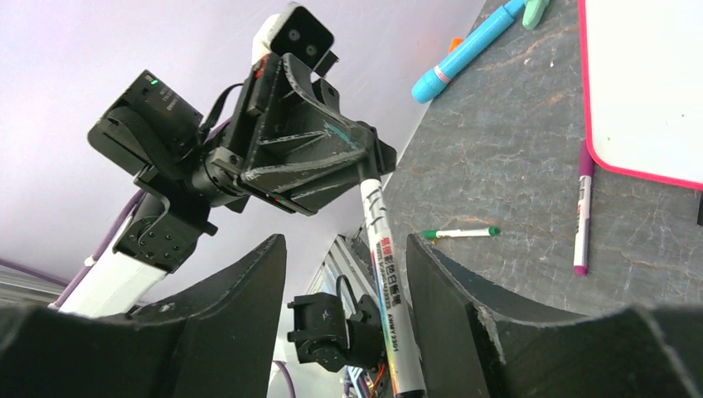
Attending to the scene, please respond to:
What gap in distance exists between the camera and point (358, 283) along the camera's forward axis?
66.4cm

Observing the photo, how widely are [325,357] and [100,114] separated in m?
0.533

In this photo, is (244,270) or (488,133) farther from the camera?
(488,133)

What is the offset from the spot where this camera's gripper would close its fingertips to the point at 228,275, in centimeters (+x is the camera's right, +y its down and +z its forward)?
(-3.1, 0.3, -5.4)

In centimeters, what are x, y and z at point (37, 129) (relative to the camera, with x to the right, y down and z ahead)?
(-50.5, -11.4, 57.4)

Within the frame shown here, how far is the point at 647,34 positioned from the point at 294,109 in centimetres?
25.9

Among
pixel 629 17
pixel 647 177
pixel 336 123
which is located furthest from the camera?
pixel 647 177

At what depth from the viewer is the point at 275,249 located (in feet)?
0.405

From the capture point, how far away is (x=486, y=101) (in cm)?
54.4

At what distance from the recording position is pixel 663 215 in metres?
0.296

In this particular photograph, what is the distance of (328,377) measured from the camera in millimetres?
625

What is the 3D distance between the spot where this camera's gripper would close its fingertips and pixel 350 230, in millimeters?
662

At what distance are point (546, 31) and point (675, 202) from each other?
11.97 inches

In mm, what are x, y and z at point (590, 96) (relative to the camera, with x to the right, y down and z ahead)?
(214, -92, 315)

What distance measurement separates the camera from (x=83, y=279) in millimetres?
365

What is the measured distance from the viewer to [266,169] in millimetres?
204

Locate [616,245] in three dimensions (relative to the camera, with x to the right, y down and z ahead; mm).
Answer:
(239, 41, 318)

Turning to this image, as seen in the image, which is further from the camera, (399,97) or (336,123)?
(399,97)

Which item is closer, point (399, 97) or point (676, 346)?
point (676, 346)

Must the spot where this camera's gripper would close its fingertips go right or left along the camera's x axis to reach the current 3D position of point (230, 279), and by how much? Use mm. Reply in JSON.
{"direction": "left", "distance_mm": 30}

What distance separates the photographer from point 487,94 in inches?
21.42

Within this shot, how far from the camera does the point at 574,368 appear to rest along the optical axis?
0.044 m

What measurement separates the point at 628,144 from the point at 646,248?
0.089 metres

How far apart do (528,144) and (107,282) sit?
493mm

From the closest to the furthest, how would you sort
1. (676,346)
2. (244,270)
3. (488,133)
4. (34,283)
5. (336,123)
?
(676,346)
(244,270)
(336,123)
(488,133)
(34,283)

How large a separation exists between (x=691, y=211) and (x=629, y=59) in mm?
130

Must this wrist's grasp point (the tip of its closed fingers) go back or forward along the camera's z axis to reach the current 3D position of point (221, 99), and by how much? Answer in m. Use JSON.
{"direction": "forward", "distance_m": 0.123}
